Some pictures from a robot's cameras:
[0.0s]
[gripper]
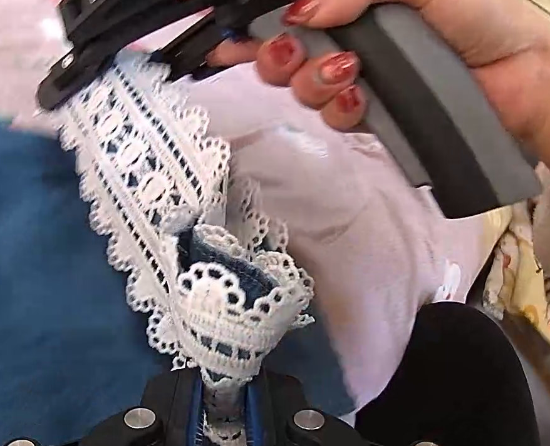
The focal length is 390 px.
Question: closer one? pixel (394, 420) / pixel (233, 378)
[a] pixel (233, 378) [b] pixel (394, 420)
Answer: a

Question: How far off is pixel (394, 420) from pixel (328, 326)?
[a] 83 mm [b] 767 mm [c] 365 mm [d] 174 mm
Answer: a

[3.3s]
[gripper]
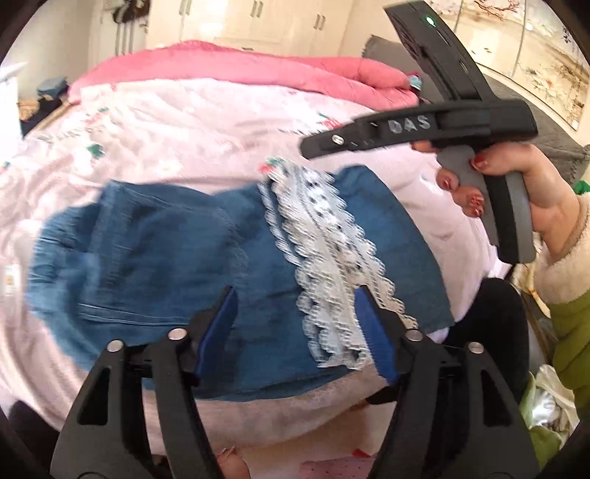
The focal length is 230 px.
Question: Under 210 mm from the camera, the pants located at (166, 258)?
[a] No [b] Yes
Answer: b

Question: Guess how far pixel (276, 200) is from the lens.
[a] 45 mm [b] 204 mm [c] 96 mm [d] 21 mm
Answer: b

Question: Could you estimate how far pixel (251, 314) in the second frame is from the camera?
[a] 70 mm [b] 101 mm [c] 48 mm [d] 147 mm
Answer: d

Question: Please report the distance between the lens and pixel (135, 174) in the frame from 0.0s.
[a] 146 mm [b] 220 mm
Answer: a

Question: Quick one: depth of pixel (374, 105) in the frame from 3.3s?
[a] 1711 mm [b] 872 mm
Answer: b

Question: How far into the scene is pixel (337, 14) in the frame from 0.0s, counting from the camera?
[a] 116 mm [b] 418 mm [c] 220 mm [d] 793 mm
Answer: a

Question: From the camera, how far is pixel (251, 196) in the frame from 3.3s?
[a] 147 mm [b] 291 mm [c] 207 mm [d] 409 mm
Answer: c

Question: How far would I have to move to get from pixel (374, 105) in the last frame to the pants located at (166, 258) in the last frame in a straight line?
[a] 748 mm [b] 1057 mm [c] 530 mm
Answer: b

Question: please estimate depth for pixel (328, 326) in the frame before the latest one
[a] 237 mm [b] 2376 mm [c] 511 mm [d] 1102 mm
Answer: a

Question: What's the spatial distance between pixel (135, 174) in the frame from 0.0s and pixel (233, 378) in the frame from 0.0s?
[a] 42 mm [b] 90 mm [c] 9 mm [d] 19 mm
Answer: b

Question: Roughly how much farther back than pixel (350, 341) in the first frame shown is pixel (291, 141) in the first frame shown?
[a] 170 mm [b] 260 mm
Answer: a

